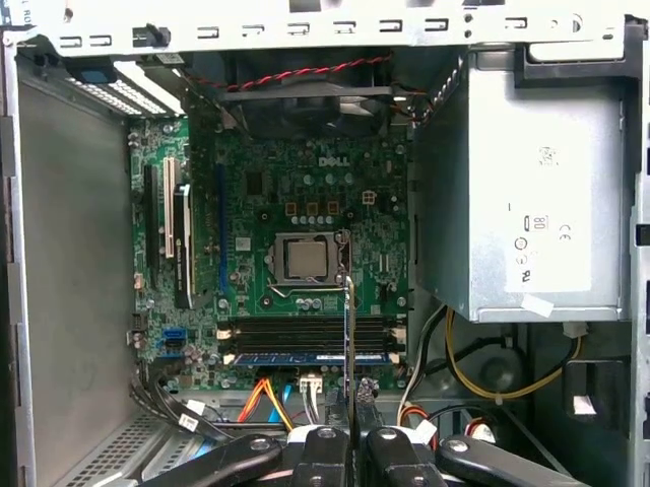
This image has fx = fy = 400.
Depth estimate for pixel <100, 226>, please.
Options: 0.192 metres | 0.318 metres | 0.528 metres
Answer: 0.318 metres
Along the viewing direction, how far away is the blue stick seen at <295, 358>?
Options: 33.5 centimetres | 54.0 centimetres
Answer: 33.5 centimetres
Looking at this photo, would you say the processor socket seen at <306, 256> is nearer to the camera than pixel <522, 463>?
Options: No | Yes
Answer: No
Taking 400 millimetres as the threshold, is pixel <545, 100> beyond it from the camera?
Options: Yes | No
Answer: No
